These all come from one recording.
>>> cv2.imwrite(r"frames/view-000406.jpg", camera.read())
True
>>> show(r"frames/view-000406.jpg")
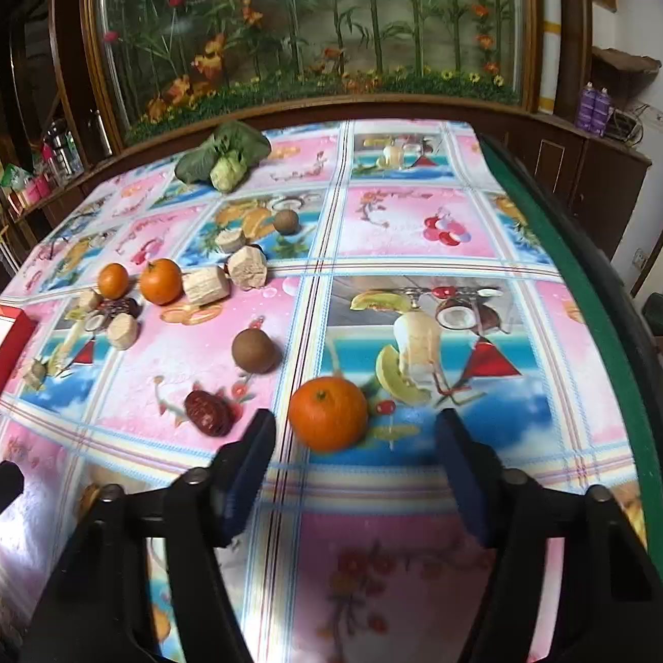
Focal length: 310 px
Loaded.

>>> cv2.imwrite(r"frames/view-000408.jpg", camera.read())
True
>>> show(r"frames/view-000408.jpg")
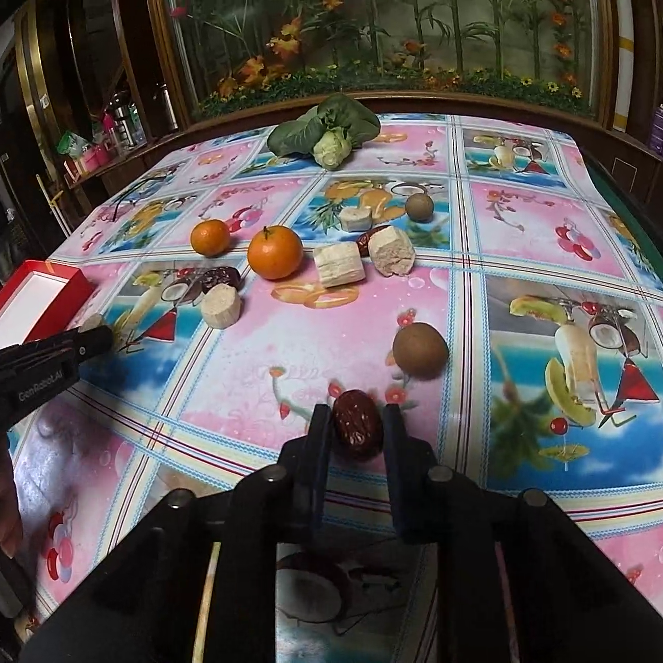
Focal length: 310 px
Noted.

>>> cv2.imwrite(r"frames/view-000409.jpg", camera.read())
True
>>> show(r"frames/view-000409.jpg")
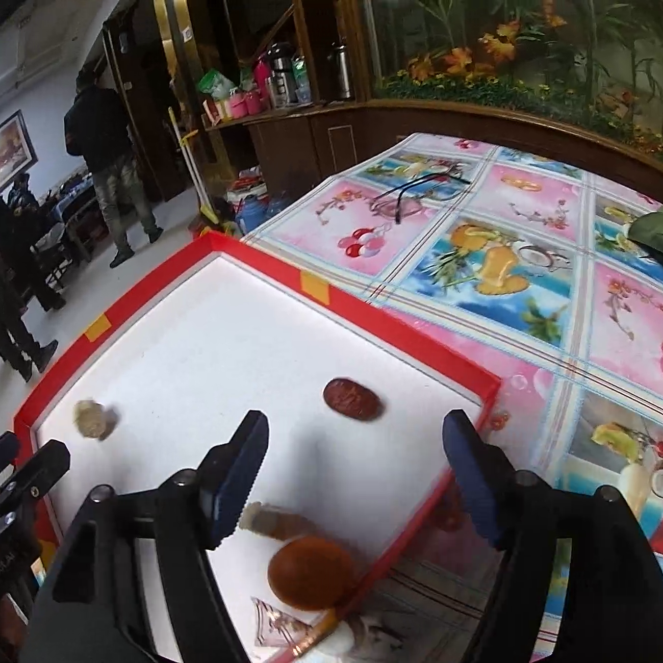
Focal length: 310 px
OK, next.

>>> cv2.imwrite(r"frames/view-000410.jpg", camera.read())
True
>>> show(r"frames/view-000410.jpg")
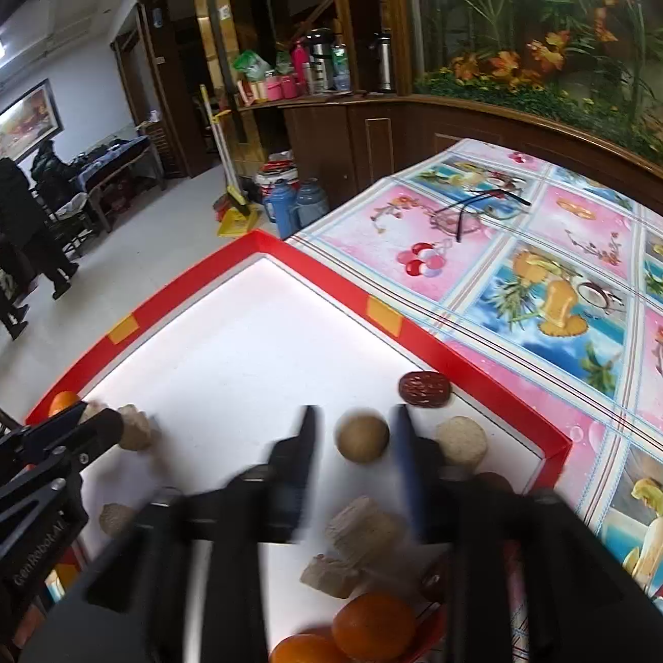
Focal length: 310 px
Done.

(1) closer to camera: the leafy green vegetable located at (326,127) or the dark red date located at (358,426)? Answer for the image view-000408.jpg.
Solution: The dark red date.
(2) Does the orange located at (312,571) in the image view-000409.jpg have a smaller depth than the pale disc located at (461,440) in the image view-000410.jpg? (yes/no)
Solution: Yes.
